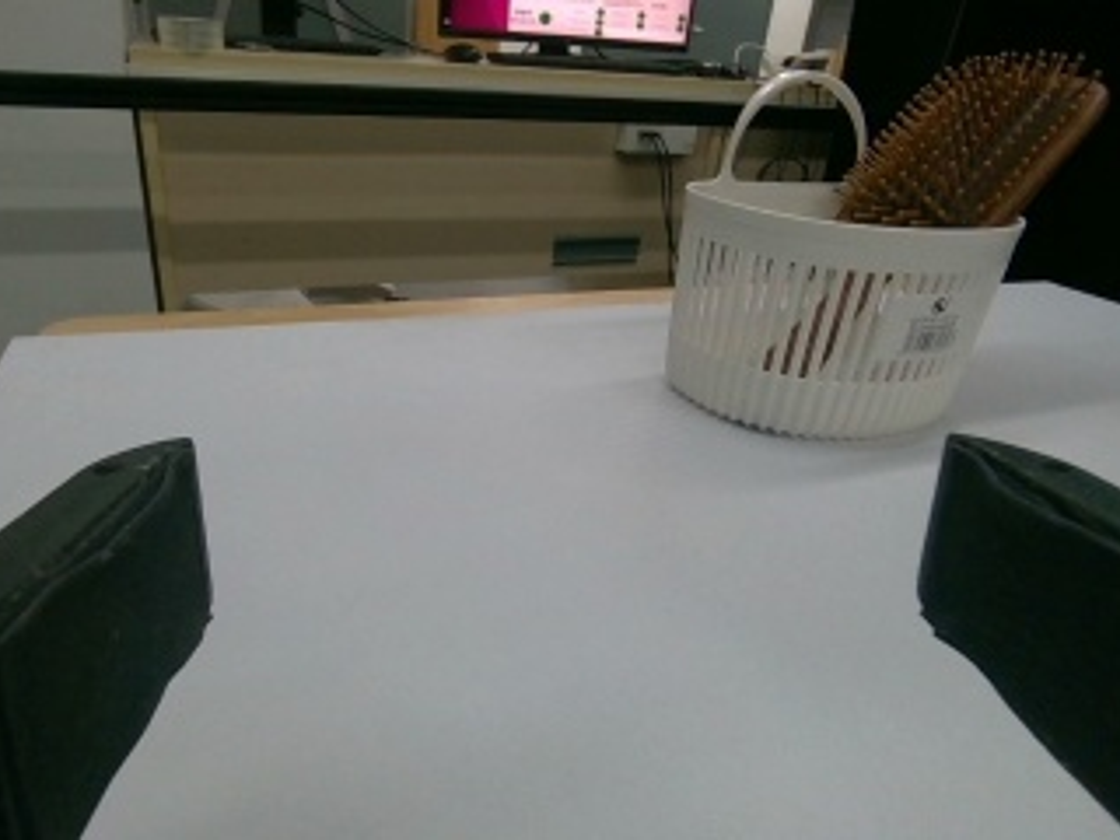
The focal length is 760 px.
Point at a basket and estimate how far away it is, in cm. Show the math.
Position in the image: (827, 309)
Edge pixels: (686, 208), (976, 331)
Apparent size = √((976 − 686)² + (331 − 208)²) = 315 px
True size ≈ 14.3 cm
Distance from the camera = focal length × true size ÷ apparent size = 760 × 14.3 ÷ 315 = 34.5 cm
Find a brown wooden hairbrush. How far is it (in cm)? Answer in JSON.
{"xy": [960, 162], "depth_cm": 36.7}
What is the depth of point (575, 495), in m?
0.302
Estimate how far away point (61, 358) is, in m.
0.391
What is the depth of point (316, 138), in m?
1.379
